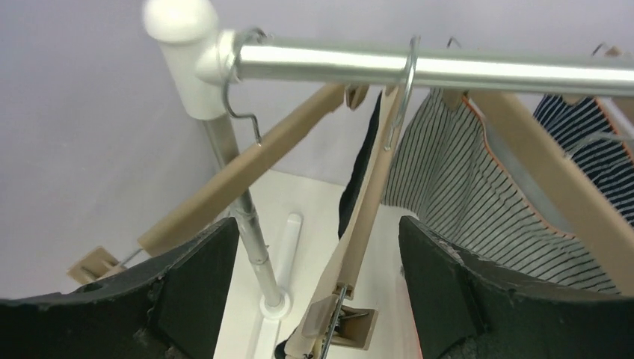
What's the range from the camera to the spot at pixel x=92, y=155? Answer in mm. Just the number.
374

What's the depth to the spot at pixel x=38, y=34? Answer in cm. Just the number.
29

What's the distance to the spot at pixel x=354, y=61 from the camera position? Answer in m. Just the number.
0.15

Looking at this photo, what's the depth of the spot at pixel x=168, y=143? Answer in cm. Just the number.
52

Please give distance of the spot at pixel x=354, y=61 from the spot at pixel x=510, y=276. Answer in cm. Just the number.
11

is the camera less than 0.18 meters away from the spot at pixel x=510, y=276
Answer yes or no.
Yes.

